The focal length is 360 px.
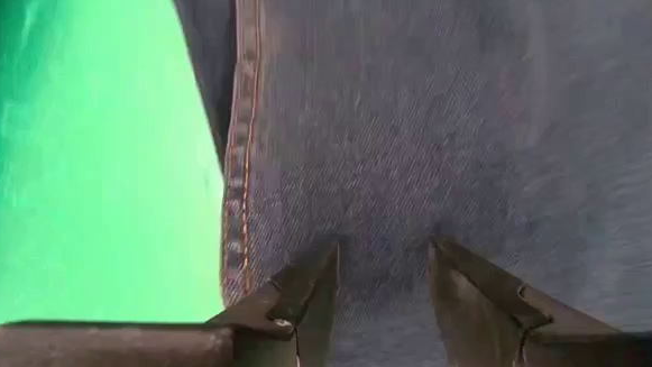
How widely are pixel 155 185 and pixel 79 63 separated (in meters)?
0.063

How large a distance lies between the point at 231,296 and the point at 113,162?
3.67 inches

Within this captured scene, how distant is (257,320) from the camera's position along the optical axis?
0.059 metres

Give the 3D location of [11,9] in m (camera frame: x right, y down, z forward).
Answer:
(-0.136, -0.075, 0.162)

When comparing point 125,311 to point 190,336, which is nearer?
point 190,336

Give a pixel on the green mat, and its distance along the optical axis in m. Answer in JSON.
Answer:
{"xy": [79, 150], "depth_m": 0.163}

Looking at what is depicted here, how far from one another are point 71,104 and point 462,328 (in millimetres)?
178

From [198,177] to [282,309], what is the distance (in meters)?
0.113

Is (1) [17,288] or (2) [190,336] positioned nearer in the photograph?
(2) [190,336]

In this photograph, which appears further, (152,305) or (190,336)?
(152,305)

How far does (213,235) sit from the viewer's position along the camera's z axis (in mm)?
161

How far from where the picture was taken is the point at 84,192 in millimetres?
163

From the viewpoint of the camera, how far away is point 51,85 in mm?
163

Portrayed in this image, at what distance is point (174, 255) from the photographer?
16.2 cm

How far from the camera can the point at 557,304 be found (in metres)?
0.062

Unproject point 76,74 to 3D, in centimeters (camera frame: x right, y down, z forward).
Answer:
(-10.9, -4.8, 16.2)

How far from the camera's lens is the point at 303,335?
0.062 meters

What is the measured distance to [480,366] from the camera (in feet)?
0.230
